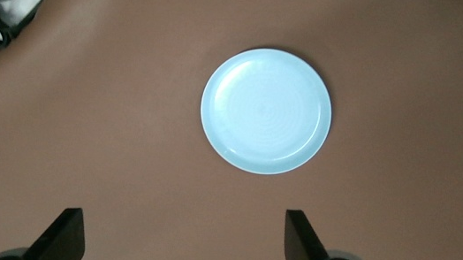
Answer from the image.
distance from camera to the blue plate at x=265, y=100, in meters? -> About 0.499 m
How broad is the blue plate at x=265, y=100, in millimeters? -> About 184 mm
